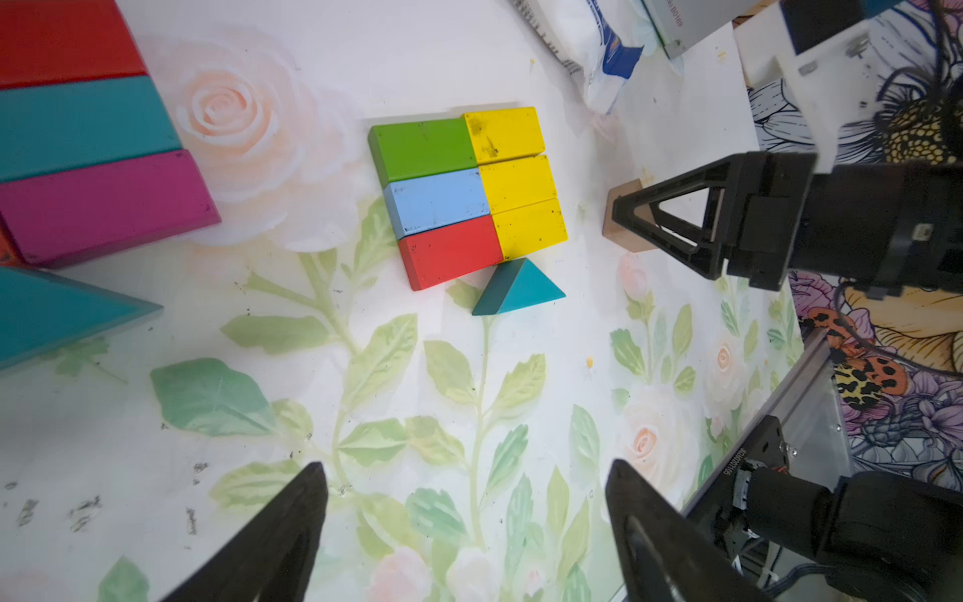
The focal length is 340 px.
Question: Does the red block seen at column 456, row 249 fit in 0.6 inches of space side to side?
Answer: no

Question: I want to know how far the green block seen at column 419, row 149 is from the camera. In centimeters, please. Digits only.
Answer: 19.9

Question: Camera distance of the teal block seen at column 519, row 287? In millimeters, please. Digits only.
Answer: 208

